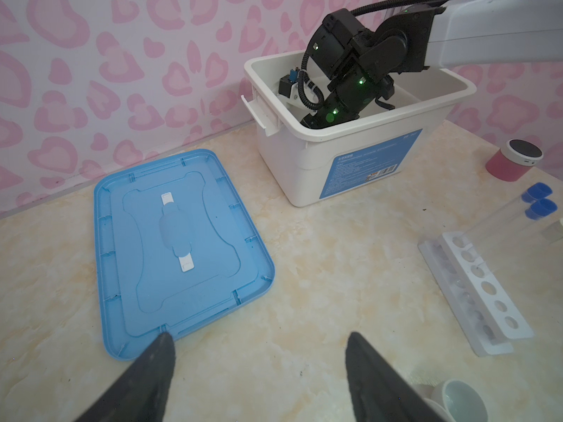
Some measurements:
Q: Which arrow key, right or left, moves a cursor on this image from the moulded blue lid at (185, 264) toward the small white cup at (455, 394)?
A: Right.
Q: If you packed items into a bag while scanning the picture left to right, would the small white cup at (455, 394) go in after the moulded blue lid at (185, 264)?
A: Yes.
